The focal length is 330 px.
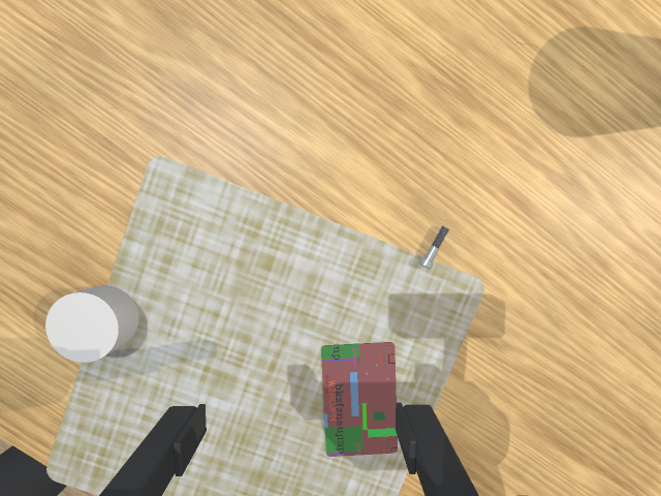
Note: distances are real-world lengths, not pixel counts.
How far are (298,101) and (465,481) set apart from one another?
0.726 feet

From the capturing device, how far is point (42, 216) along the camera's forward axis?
0.755ft

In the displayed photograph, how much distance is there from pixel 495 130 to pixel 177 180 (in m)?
0.22

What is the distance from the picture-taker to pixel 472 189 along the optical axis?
0.769ft

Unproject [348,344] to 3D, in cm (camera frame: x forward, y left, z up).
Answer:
(24.1, -1.3, -7.0)

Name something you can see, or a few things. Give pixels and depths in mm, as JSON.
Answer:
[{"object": "card", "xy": [359, 399], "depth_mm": 244}, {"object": "cap", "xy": [91, 322], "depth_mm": 212}, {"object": "bolt", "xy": [434, 248], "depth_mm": 229}]

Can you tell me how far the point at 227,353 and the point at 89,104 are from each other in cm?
19.6

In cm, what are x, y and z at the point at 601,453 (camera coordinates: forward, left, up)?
(25.4, -20.8, -15.8)

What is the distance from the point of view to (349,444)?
0.25 meters

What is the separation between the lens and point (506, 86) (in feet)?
0.75

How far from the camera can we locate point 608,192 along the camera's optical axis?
0.776 ft

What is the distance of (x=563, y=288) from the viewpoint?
0.793ft

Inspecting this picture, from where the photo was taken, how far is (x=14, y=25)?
0.718 feet

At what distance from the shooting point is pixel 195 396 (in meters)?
0.24

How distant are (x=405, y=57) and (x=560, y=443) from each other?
1.009 feet
